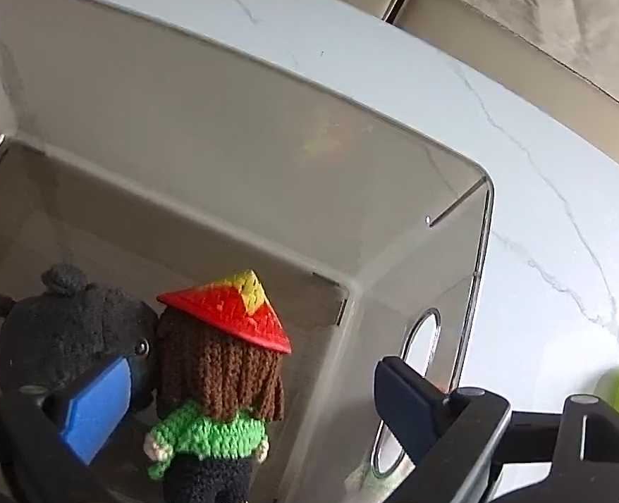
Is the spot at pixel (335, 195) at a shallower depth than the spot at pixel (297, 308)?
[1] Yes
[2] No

1

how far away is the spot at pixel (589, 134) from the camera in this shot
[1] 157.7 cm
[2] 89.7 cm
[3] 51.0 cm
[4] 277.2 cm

2

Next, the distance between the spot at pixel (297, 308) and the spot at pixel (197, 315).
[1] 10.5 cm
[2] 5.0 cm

1

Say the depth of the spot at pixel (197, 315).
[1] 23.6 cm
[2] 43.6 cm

1

